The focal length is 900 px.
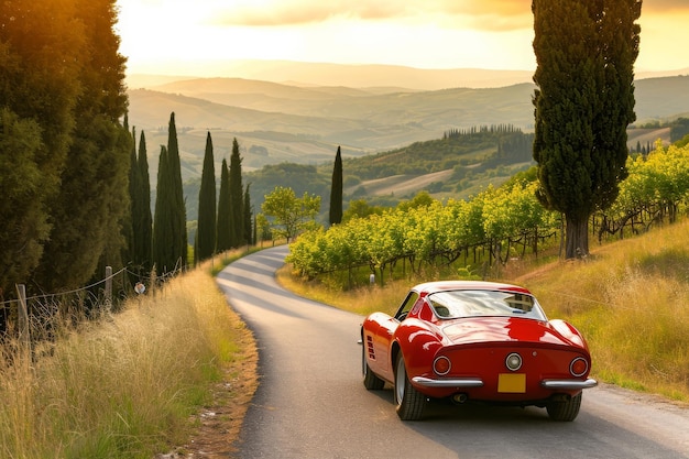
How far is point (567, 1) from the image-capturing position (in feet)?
99.3

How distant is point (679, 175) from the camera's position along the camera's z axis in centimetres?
3816

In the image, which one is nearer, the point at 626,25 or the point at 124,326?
the point at 124,326

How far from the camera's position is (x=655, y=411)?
1071 cm

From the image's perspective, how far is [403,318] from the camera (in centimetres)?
1162

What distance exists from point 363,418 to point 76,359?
3259 millimetres

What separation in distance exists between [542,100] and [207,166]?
168 ft

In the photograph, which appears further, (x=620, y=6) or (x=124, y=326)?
(x=620, y=6)

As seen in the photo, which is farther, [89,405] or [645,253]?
[645,253]

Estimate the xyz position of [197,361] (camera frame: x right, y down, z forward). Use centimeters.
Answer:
(-227, 204, 1382)

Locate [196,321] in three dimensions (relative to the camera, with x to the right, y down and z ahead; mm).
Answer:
(-2659, 1661, 16078)

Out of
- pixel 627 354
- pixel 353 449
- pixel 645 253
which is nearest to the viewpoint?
pixel 353 449

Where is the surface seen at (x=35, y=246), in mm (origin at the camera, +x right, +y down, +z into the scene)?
(-6570, 351, 19047)

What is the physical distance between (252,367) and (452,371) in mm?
7736

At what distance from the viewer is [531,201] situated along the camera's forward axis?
43.1m

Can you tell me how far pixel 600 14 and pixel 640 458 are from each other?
2575 cm

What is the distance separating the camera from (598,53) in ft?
102

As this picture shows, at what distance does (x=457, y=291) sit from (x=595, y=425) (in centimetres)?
226

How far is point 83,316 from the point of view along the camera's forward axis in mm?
12305

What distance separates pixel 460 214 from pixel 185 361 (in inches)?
1415

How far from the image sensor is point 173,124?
64375mm

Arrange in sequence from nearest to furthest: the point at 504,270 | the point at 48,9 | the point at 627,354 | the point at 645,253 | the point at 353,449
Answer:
the point at 353,449, the point at 627,354, the point at 48,9, the point at 645,253, the point at 504,270

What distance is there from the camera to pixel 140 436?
830 centimetres
